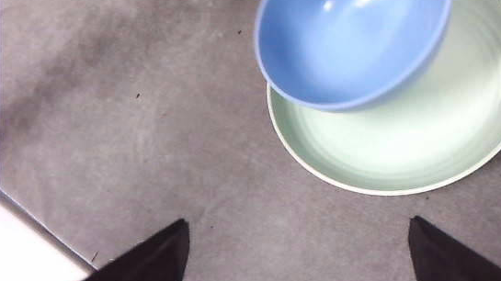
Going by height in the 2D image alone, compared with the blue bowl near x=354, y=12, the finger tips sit lower.
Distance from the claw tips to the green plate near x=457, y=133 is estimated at 21.7 cm.
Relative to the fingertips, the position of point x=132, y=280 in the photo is lower.
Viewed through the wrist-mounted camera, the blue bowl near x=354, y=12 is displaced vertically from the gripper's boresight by 4.2 cm up.
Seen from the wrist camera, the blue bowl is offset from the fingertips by 4.4 cm to the right.
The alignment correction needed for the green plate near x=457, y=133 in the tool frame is 11.6 cm to the right and 3.9 cm down.
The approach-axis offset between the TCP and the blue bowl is 23.6 cm.
